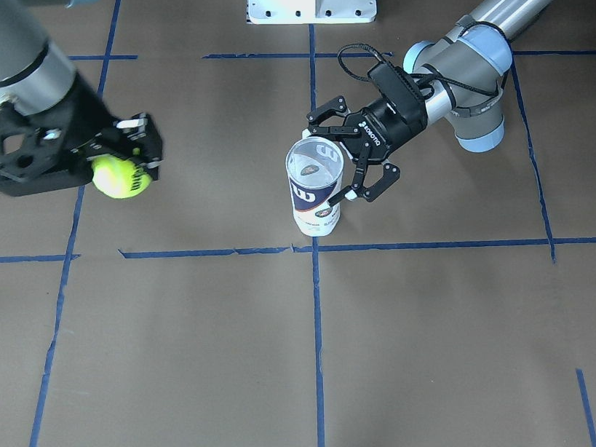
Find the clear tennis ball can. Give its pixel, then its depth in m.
(315, 164), 0.747 m
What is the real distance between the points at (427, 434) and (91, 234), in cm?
61.5
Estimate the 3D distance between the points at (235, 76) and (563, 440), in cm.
82.0
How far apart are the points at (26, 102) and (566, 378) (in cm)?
78.3
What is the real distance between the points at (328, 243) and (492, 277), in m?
0.277
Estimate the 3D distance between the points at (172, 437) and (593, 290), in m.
0.690
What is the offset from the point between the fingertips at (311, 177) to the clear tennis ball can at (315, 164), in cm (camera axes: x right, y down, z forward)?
0.2, -2.1, 5.6
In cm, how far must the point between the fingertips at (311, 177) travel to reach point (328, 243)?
18.3
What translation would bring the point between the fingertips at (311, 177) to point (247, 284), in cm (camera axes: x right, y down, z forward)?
-11.1, 16.8, 11.7
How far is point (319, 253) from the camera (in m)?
0.831
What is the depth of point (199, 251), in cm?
82.4
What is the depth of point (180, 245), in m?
0.829
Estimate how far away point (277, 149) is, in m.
0.910
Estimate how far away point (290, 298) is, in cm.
80.3
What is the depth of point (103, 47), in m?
0.980
